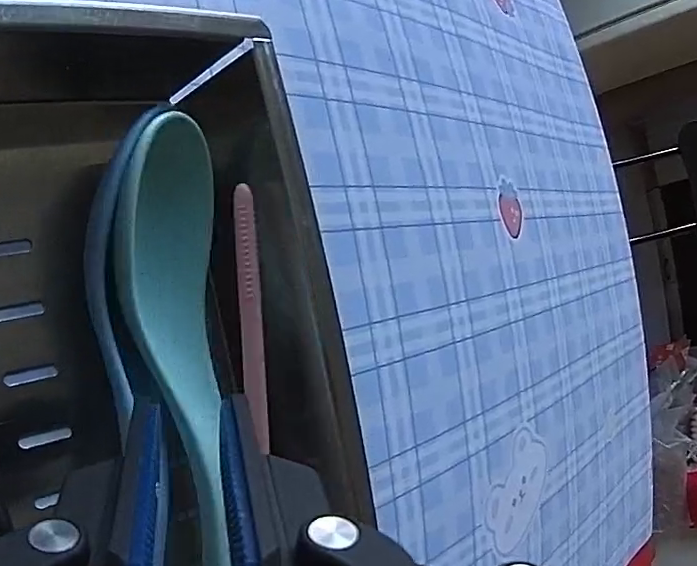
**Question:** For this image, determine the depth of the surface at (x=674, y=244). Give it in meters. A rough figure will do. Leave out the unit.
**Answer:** 3.16

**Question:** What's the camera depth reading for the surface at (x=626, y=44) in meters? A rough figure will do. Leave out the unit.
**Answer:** 1.53

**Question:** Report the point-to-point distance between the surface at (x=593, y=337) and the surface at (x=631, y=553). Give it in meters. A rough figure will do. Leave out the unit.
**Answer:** 0.19

